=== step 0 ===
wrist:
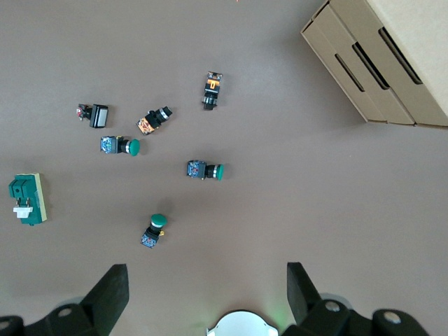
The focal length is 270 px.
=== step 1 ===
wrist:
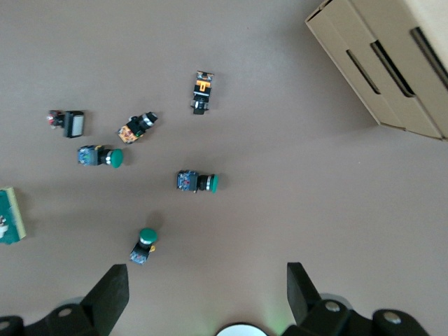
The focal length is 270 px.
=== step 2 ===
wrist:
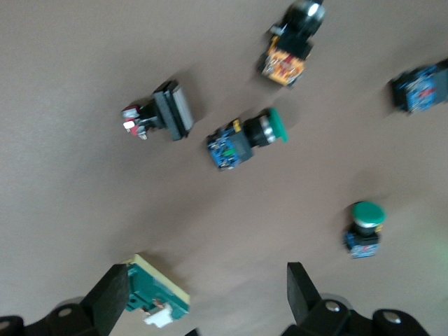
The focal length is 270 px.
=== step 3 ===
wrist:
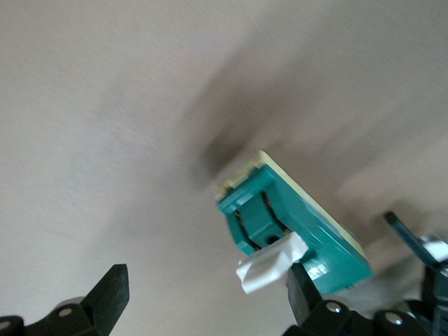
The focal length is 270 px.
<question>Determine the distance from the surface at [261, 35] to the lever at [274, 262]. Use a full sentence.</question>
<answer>The straight-line distance between the surface at [261, 35] and the lever at [274, 262] is 123 mm.</answer>
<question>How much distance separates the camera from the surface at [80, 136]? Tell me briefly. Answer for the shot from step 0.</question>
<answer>The surface at [80, 136] is at a depth of 623 mm.</answer>
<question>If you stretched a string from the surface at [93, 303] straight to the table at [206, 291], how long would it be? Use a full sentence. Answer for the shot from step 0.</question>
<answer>A string stretched from the surface at [93, 303] to the table at [206, 291] would measure 639 mm.</answer>
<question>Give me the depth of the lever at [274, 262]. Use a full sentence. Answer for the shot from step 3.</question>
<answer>The estimated depth of the lever at [274, 262] from the camera is 142 mm.</answer>
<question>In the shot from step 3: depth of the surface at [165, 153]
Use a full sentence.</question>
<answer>Looking through the camera, the surface at [165, 153] is about 185 mm away.</answer>
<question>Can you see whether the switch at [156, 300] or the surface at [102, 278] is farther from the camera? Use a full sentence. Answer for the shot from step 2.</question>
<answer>Out of the switch at [156, 300] and the surface at [102, 278], the one further from the camera is the switch at [156, 300].</answer>
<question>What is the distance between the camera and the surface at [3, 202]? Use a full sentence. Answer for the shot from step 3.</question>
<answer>The camera is separated from the surface at [3, 202] by 213 mm.</answer>
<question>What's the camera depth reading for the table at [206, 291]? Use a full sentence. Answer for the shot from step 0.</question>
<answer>Along the camera's viewing axis, the table at [206, 291] is 697 mm out.</answer>
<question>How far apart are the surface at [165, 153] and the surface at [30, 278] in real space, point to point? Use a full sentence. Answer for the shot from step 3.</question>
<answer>The surface at [165, 153] and the surface at [30, 278] are 198 mm apart.</answer>
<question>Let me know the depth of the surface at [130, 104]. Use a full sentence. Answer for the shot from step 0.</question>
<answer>The camera sees the surface at [130, 104] at a depth of 602 mm.</answer>
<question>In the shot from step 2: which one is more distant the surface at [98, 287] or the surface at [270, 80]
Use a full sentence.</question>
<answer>Given the surface at [98, 287] and the surface at [270, 80], the farther one from the lens is the surface at [270, 80].</answer>
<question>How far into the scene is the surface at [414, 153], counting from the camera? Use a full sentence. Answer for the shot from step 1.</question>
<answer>Seen from the camera, the surface at [414, 153] lies at a depth of 534 mm.</answer>
